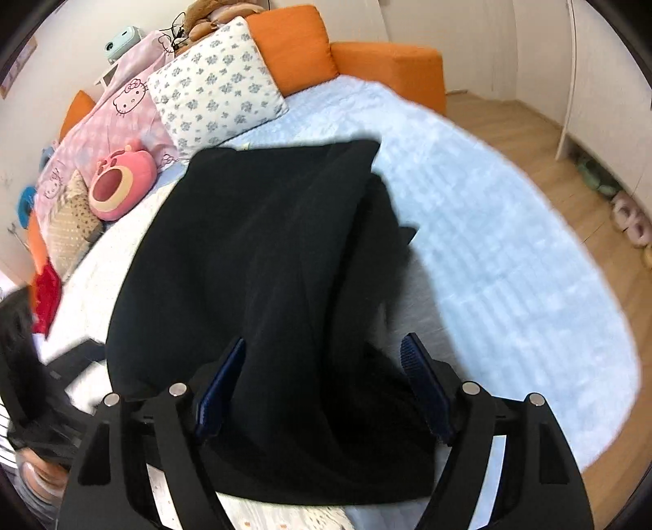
1. is the light blue blanket located at column 489, row 228 further away than 0.4 metres from cam
Reply YES or NO.
NO
2. Which is closer to where the photo was taken from, the patterned pillow located at column 216, row 86 or point column 123, row 192?
the patterned pillow located at column 216, row 86
3. Estimate the distance between the camera and point column 263, row 82. Report lengths in m.
approx. 0.577 metres
4. How far from the patterned pillow located at column 216, row 86 is the light blue blanket located at column 489, row 228? Report lengths in m.
approx. 0.770 metres
5. Would point column 516, row 124 be farther from the viewpoint than point column 442, row 412? Reply YES or NO.
YES
6. Which is at a greater distance from the camera, point column 384, row 371 or point column 409, row 207?
point column 409, row 207
7. depth from camera for point column 333, row 175
Report lengths in m.
approx. 0.191 metres
